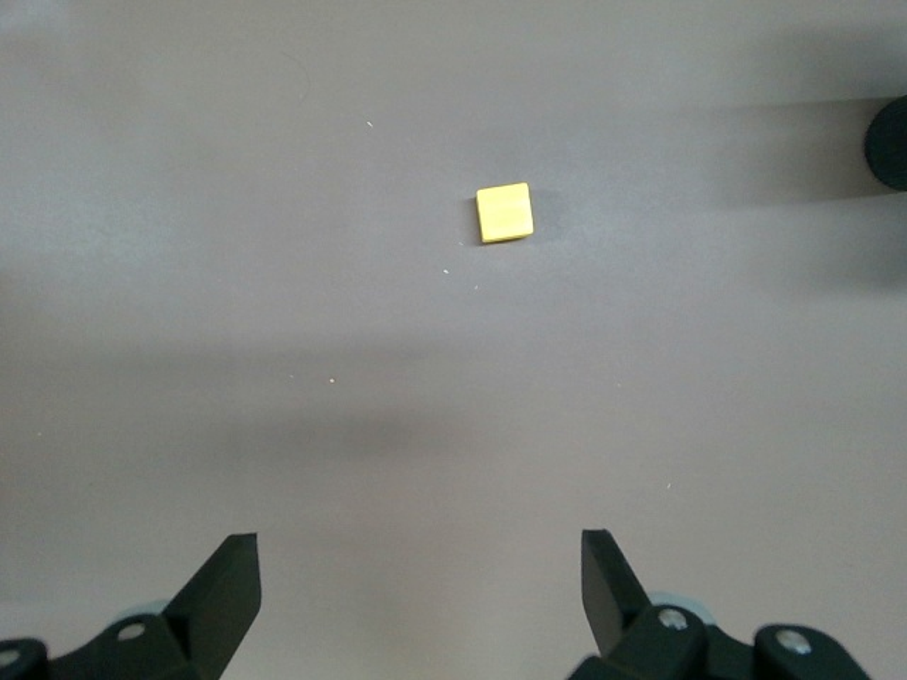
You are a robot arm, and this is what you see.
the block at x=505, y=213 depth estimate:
53.6 cm
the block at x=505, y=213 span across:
5.5 cm
